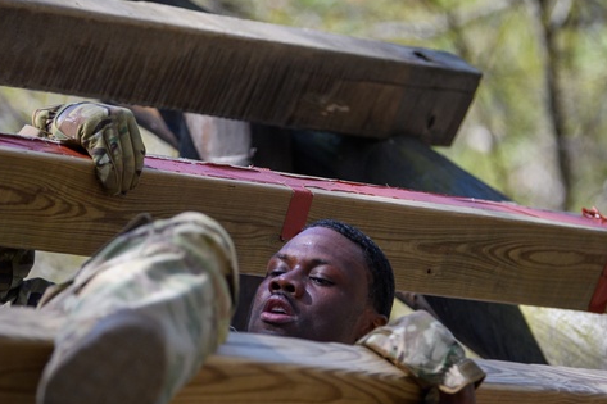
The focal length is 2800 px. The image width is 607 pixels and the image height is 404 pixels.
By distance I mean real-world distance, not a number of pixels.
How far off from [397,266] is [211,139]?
157cm

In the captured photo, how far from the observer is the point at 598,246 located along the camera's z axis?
19.4 feet

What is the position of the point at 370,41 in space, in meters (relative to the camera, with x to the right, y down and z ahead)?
(0.16, -0.39, 6.78)

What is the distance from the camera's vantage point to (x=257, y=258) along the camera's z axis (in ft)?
18.0

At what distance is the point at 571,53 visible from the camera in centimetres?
1763

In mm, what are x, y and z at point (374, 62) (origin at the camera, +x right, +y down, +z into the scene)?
(164, -325, 6526)

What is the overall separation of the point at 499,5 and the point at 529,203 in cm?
386

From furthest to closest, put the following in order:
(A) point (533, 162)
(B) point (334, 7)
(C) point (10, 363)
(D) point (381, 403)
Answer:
(A) point (533, 162) → (B) point (334, 7) → (D) point (381, 403) → (C) point (10, 363)

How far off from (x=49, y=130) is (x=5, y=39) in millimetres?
604

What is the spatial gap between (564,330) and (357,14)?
11506mm

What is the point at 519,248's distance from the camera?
19.0ft

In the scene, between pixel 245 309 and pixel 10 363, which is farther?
pixel 245 309

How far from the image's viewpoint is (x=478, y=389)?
418 centimetres

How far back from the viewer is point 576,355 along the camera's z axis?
642cm

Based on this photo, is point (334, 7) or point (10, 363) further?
point (334, 7)

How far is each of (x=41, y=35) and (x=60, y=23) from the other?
47 millimetres

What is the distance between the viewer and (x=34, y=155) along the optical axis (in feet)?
15.7

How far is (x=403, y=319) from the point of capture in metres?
4.15

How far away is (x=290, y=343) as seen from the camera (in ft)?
12.8

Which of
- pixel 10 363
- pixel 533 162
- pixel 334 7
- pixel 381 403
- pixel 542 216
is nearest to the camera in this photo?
pixel 10 363

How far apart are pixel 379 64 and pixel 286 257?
60 cm

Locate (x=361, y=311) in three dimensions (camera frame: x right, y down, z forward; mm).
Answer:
(129, 244, 6274)
